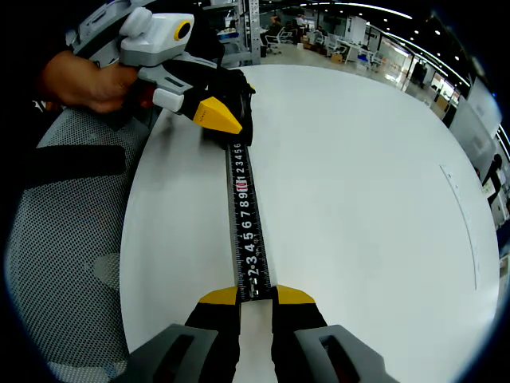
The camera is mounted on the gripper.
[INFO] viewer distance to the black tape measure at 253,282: 106 mm
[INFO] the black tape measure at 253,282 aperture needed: 23 mm
